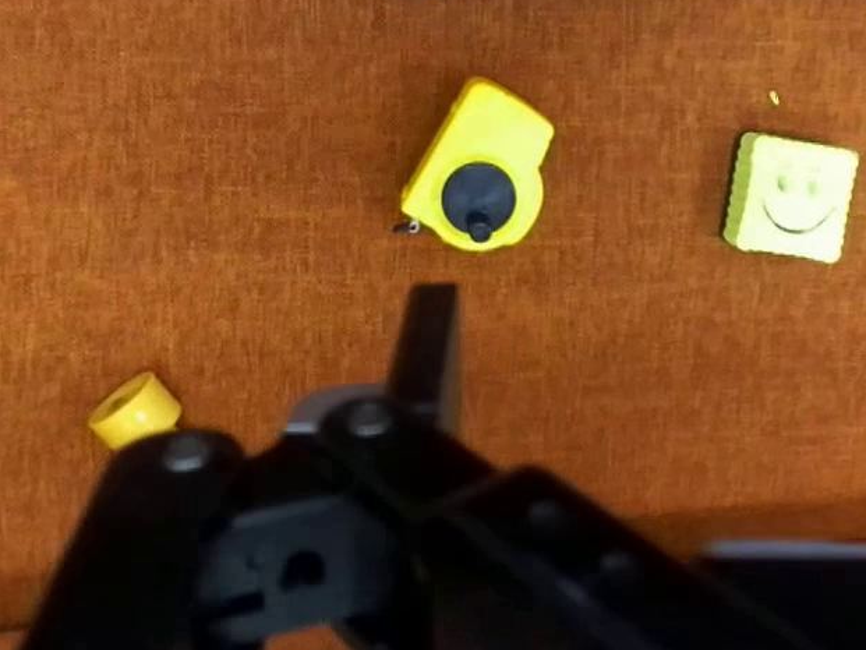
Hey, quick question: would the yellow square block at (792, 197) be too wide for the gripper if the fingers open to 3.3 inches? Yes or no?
No.
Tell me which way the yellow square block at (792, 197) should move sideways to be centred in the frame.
left
